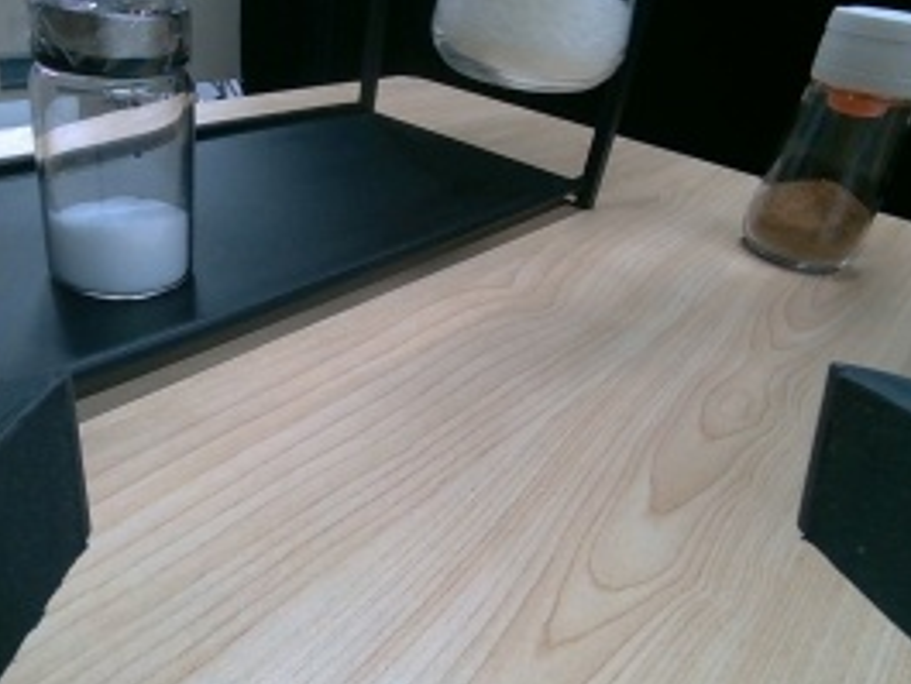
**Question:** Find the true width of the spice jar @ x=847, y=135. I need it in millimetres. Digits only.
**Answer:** 50

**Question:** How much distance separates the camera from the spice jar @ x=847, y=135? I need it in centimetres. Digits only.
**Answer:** 39

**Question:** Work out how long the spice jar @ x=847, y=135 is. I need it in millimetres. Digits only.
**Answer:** 143

